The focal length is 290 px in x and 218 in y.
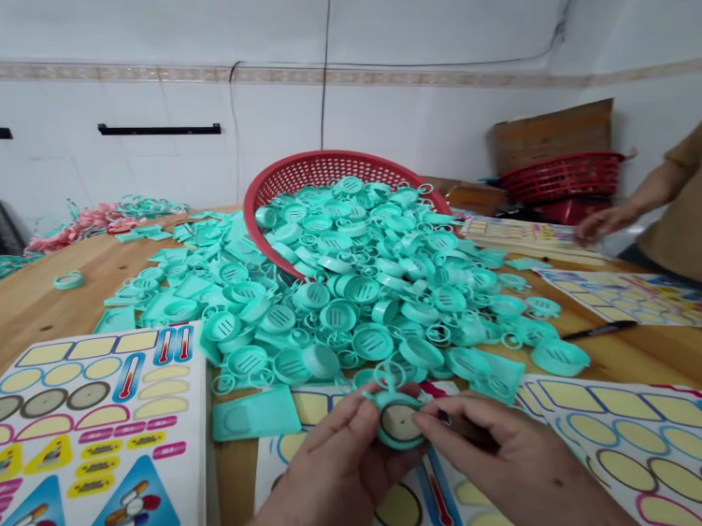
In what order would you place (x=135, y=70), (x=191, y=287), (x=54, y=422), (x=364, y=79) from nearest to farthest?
(x=54, y=422) → (x=191, y=287) → (x=135, y=70) → (x=364, y=79)

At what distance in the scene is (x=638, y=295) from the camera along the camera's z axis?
0.672 m

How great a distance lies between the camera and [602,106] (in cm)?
153.4

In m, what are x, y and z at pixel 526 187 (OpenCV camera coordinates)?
(0.911, -0.549, 1.790)

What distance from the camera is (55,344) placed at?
31.0 centimetres

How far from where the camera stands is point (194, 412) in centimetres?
26.3

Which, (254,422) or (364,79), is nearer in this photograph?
(254,422)

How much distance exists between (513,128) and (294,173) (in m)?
1.451

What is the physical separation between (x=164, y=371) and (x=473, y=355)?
0.367 meters

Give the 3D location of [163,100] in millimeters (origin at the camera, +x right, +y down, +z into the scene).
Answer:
(-828, -970, 1113)

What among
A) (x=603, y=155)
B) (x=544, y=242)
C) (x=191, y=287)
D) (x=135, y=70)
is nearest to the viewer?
(x=191, y=287)

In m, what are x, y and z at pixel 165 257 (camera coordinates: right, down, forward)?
(-0.414, -0.017, 0.583)

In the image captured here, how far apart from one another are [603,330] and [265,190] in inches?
24.06

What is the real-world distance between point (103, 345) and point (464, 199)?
161.6 cm

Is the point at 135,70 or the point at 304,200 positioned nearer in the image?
the point at 304,200

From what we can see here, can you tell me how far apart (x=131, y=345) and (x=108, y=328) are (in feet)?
0.314

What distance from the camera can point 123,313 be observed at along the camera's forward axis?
1.335 ft

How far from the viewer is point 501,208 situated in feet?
6.531

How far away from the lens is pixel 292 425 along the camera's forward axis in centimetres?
29.1

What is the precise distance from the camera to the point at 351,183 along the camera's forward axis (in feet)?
1.902

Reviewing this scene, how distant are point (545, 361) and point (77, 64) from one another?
1.926 m

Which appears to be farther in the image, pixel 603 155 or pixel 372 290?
pixel 603 155

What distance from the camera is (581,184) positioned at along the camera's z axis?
1.681 meters
